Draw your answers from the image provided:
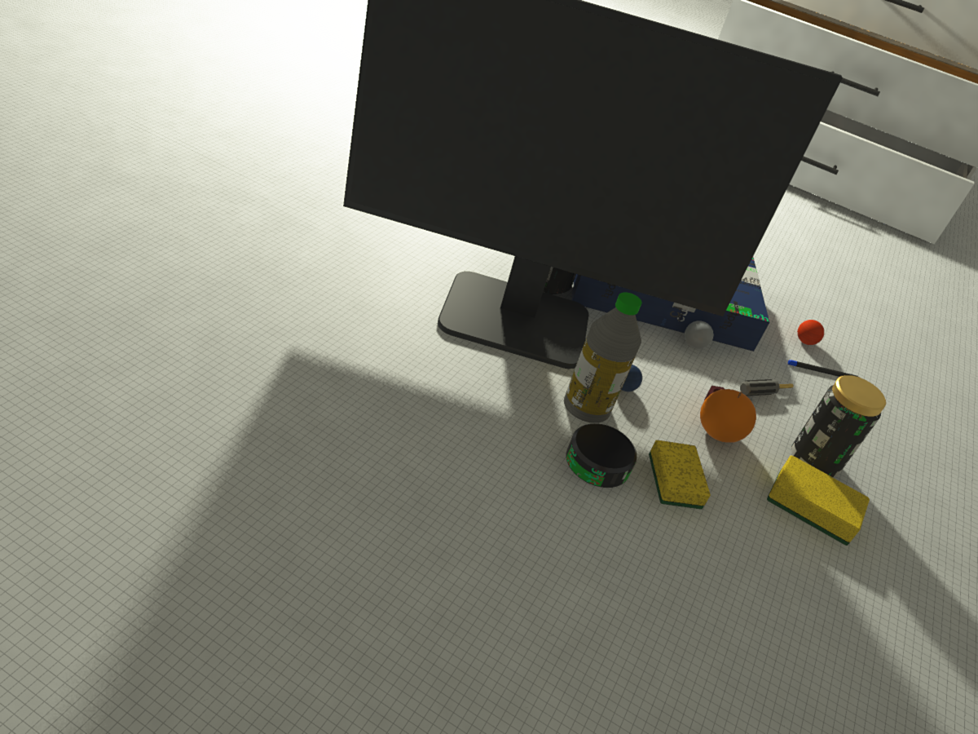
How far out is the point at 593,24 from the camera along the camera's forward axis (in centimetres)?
95.3

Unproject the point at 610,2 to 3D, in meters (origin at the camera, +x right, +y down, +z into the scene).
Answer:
(0.430, -1.287, 2.840)

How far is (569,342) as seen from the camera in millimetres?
1200

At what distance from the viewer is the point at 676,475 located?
100.3cm

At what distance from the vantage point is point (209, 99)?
5.170 feet

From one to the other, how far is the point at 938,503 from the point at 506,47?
33.38 inches

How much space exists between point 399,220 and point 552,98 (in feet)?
0.934

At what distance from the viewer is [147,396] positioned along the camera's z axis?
94.9 cm

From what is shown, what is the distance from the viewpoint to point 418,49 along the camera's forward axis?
3.305 ft

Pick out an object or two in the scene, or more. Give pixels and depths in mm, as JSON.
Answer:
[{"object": "ball", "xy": [698, 334], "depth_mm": 1251}, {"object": "sponge", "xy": [819, 500], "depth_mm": 1019}]

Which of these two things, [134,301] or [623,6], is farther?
[623,6]

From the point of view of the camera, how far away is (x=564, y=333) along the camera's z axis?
1.215m

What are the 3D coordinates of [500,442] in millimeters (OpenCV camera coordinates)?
(15, 96, 1021)

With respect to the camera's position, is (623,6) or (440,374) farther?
(623,6)

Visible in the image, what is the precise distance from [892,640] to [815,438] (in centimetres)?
27.1

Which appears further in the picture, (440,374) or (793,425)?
(793,425)

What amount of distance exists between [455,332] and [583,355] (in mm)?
209

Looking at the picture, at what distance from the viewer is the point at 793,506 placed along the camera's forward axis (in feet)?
3.374
